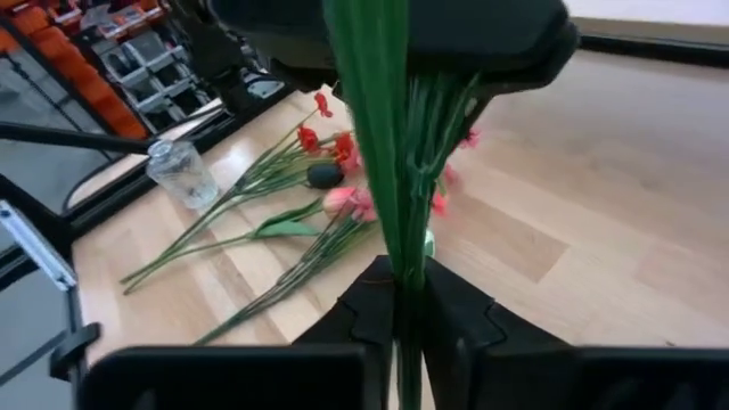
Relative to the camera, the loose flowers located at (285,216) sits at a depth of 45cm.
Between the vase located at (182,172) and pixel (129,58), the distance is 183cm.
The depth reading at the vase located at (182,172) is 51cm.
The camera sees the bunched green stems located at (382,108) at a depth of 7cm.
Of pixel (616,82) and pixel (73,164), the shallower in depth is pixel (616,82).
